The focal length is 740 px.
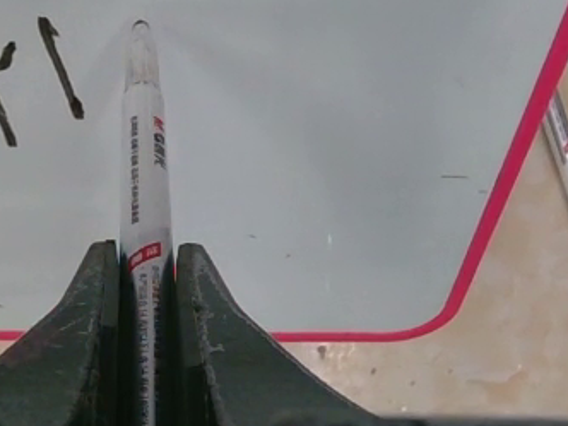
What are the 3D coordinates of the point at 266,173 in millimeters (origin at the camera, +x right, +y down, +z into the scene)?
(-7, -13, 248)

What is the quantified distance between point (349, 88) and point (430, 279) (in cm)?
10.5

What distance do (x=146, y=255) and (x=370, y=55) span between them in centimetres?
11.1

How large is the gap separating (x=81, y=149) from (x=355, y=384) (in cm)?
18.6

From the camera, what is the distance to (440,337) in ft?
1.186

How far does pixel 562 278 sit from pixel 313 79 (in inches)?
8.02

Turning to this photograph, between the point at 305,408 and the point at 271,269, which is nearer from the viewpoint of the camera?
the point at 305,408

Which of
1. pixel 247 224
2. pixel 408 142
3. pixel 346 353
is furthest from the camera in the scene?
pixel 346 353

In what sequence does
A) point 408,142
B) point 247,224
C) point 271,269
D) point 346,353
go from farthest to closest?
point 346,353 → point 271,269 → point 247,224 → point 408,142

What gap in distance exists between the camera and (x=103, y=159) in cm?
23.7

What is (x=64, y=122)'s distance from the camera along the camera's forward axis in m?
0.224

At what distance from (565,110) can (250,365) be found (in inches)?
12.44

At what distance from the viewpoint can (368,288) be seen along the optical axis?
0.985 ft

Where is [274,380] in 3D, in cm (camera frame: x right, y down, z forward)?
(-0.1, 1.8, 8.3)

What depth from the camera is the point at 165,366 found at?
4.15 inches

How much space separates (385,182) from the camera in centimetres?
25.5

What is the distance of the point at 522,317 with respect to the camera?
1.204 ft

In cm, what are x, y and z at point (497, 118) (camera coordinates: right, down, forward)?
(6.4, -2.9, 23.6)

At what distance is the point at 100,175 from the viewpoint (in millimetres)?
243

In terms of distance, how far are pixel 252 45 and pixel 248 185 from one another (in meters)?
0.059

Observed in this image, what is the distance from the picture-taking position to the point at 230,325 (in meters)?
0.100

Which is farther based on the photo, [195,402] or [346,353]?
[346,353]
